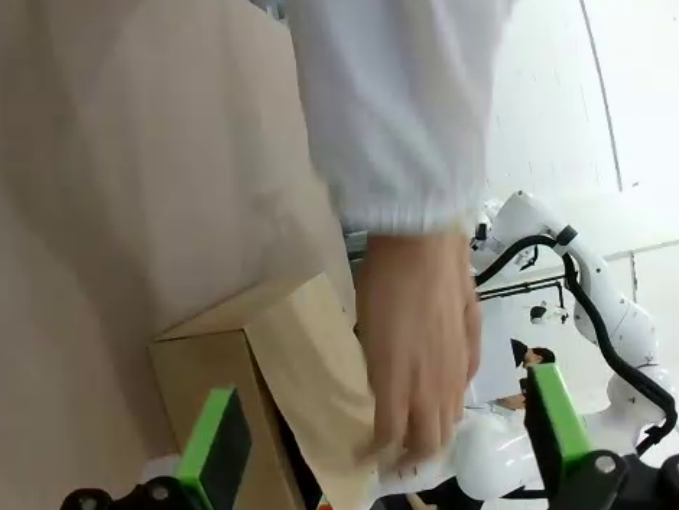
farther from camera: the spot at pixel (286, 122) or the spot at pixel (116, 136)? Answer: the spot at pixel (286, 122)
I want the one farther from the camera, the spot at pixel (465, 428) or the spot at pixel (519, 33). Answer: the spot at pixel (519, 33)
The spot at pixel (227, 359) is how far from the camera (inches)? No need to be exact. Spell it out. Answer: fourteen inches
